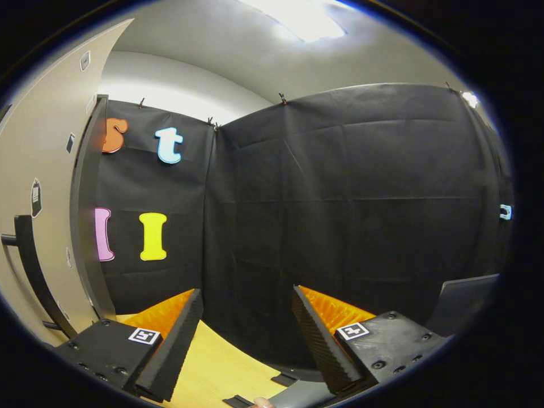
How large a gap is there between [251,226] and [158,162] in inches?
26.25

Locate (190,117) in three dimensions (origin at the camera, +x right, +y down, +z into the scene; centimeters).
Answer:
(-53.9, -69.9, 103.7)

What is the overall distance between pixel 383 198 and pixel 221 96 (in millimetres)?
1514

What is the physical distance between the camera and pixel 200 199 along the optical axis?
1083 mm

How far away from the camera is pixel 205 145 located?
112.2cm

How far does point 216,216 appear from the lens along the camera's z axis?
1056 mm

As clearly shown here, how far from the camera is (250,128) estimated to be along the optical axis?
3.206 ft

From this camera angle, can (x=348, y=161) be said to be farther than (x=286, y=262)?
No

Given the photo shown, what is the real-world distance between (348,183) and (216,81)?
153.1 cm

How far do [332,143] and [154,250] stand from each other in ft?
3.561

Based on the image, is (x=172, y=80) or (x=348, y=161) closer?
(x=348, y=161)

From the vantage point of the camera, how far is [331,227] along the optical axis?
0.699m

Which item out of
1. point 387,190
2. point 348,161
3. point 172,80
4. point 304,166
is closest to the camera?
point 387,190

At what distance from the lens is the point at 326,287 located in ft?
2.195

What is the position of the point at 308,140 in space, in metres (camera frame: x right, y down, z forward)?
(0.176, -0.327, 0.780)

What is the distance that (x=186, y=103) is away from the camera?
39.93 inches

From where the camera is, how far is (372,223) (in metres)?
0.616
